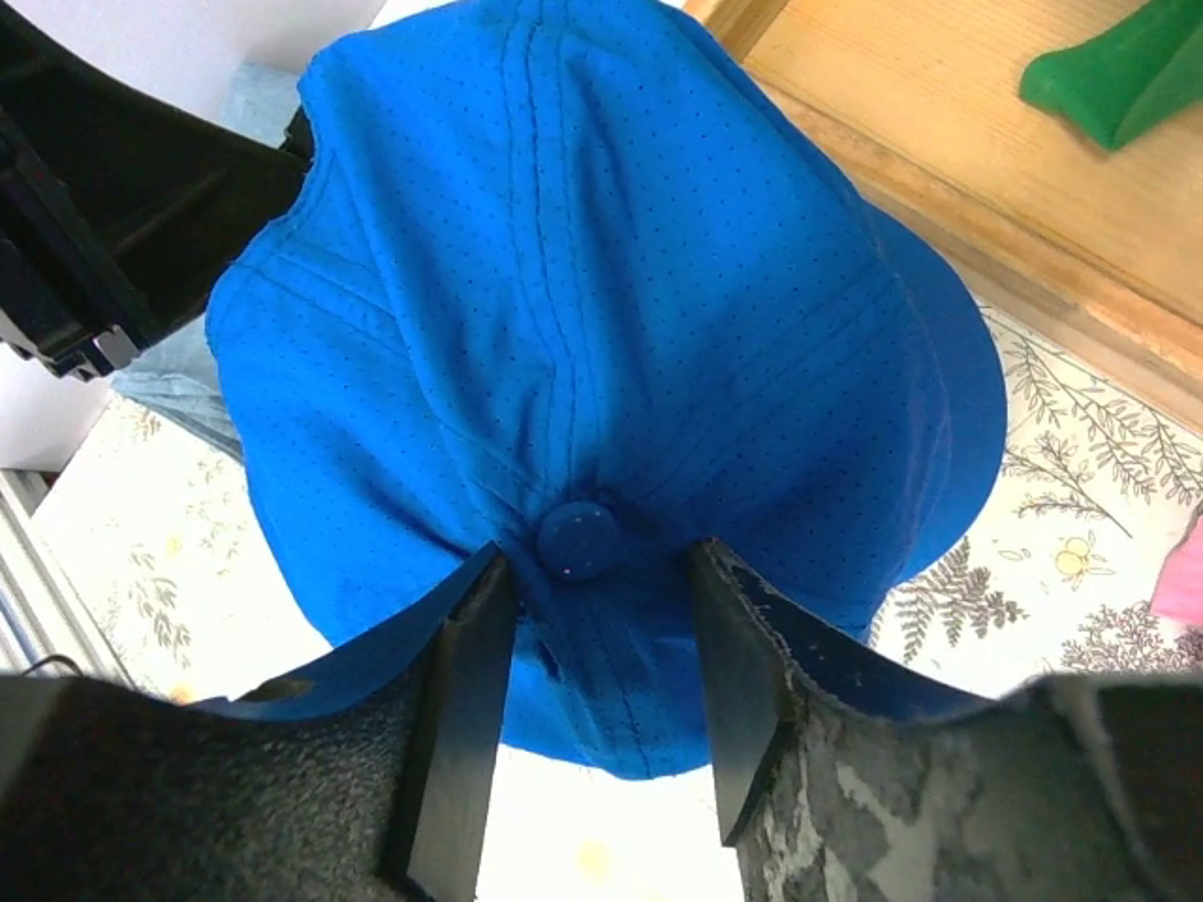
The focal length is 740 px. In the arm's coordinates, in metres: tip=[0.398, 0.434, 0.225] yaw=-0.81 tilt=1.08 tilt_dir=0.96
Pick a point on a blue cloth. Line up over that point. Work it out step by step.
Blue cloth: at (566, 273)
Going straight down, the gripper lands at: (604, 551)
Error right in the image: about -0.001 m
Error up in the image: about 0.054 m
Image right, in the arm's axes = (cos(yaw), sin(yaw)) = (cos(-0.81), sin(-0.81)) = (0.689, -0.724)
Image up, in the arm's axes = (-sin(yaw), cos(yaw)) = (0.724, 0.689)
Move = error right * image right + error up * image up = -0.001 * (0.689, -0.724) + 0.054 * (0.724, 0.689) = (0.038, 0.038) m
Goal = tip + move = (0.398, 0.434) + (0.038, 0.038) = (0.436, 0.472) m
Length of the move = sqrt(0.038^2 + 0.038^2) = 0.054 m
Lined up before the move (within 0.02 m)? 0.054 >= 0.02, so no
